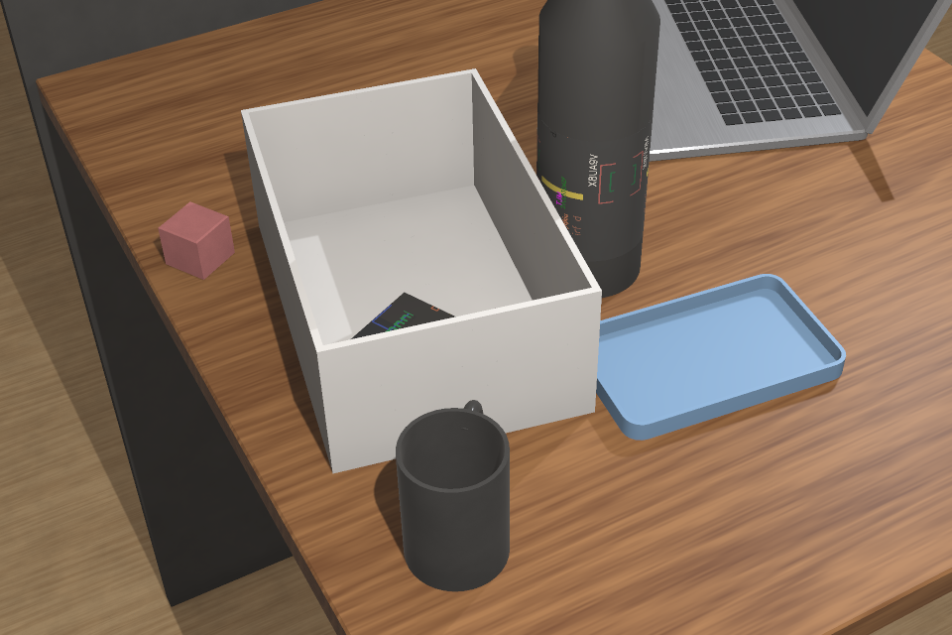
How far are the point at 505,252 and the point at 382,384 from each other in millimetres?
258

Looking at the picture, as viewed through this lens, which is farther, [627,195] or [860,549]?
[627,195]

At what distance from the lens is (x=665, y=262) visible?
3.777 feet

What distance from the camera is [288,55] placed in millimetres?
1407

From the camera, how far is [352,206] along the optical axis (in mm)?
1207

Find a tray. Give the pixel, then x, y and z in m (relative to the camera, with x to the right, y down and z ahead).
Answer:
(711,355), at (0.182, 0.030, 1.062)

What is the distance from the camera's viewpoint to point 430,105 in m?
1.16

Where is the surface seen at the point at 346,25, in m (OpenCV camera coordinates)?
(-0.137, -0.308, 1.449)

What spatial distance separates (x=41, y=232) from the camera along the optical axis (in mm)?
2614

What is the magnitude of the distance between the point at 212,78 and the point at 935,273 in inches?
28.23

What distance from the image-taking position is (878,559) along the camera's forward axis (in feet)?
3.01

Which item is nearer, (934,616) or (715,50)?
(715,50)

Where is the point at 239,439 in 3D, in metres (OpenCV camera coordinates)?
(-0.174, 0.090, 1.011)

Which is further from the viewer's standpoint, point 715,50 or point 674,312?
point 715,50

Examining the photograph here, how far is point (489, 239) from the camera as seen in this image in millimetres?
1173

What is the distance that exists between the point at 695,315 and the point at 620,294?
0.07 meters

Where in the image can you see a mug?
[460, 519]

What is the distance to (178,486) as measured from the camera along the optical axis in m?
1.83

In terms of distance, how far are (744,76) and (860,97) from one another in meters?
0.12
